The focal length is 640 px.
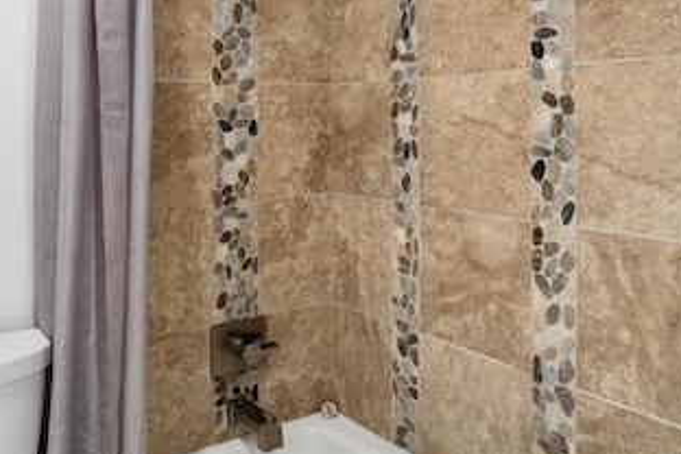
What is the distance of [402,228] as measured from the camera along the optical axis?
5.52 ft

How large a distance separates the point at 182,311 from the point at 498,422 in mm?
770

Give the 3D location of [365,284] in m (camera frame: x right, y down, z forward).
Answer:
(0.06, 0.15, 1.81)

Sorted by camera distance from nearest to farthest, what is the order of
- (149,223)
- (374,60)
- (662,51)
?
(662,51) < (149,223) < (374,60)

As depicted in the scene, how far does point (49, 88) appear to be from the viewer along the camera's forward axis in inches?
50.6

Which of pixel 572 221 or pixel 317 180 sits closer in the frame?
pixel 572 221

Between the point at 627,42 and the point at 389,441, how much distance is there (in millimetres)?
1139

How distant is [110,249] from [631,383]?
3.33ft

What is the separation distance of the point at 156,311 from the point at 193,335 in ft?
0.42

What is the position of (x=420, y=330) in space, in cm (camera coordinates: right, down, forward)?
(18, 25, 167)

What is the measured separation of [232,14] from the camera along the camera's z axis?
1.61 m

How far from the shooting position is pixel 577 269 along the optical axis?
1342mm

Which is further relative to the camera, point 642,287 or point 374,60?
point 374,60

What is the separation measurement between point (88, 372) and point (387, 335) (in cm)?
78

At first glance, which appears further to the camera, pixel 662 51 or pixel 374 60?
pixel 374 60

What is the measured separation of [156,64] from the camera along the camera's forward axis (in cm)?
150

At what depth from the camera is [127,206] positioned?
4.27 ft

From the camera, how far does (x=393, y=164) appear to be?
169 centimetres

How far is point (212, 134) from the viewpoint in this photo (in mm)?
1608

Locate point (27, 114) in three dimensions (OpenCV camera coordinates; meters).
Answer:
(-0.71, -0.25, 1.34)

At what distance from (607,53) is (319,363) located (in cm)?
114

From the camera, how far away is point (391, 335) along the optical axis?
175 centimetres

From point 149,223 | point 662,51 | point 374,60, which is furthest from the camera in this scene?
point 374,60
